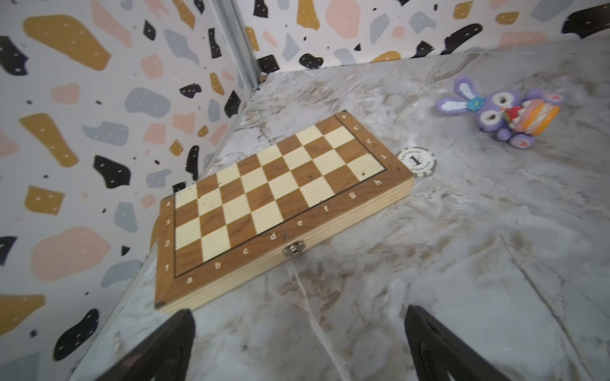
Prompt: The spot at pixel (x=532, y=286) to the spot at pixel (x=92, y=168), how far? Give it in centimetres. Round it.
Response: approximately 44 cm

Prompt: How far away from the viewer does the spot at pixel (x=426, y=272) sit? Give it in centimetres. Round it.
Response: approximately 17 cm

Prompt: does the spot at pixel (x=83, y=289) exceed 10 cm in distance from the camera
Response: yes

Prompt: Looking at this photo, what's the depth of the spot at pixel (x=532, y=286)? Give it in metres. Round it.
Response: approximately 0.15 m

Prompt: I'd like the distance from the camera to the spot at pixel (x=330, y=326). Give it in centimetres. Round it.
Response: approximately 16 cm

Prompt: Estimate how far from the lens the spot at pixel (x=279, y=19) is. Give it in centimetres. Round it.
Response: approximately 36 cm

